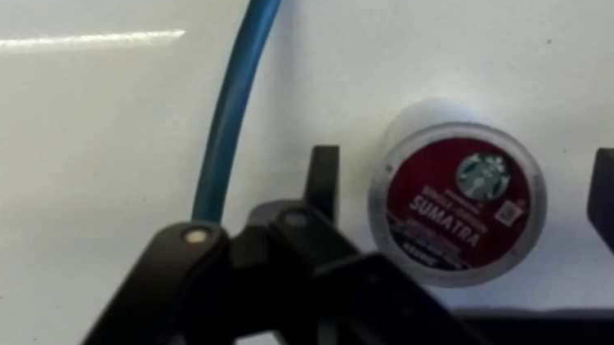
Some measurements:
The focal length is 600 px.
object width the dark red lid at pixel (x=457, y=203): 5 centimetres.
